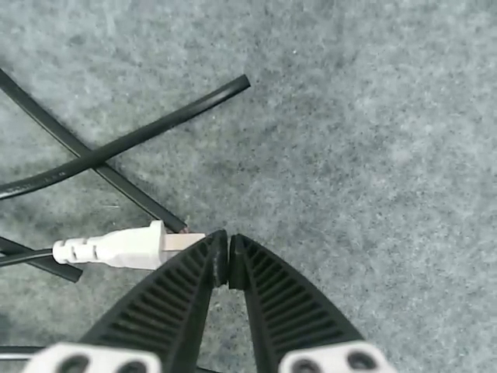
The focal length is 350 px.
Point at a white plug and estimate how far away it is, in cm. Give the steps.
Pixel: (123, 249)
Edges: (125, 229), (133, 268)
Size in pixels = sqrt((133 - 125)**2 + (268 - 229)**2) = 40 px
True size ~ 1.4 cm
Distance = focal length * true size / size in pixels = 350 * 1.4 / 40 = 12.2 cm
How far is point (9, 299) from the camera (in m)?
0.139
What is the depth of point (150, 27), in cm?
14.0
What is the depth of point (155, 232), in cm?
12.1
